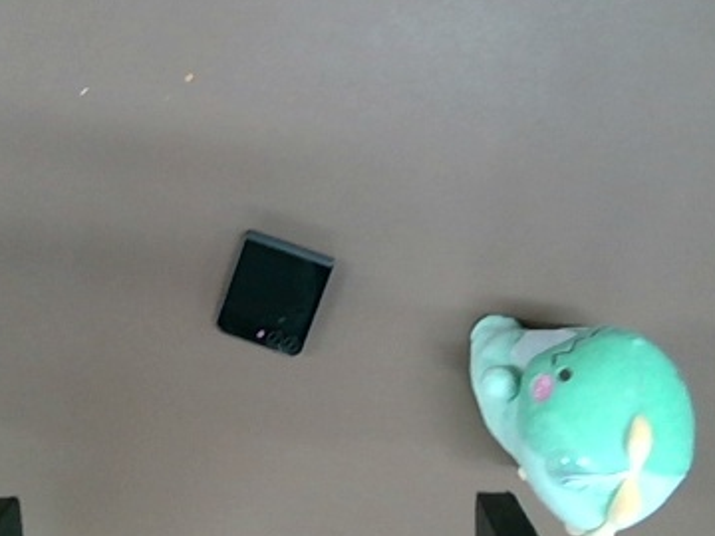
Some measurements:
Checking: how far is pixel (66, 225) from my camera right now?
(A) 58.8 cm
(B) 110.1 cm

A

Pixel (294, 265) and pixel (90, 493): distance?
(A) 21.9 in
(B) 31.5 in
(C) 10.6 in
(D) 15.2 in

C

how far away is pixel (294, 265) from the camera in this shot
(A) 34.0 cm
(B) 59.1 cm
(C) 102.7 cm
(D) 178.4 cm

B

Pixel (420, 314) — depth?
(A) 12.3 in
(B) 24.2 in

B

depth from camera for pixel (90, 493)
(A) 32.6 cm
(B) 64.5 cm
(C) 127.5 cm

B

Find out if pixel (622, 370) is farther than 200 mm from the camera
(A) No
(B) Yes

B

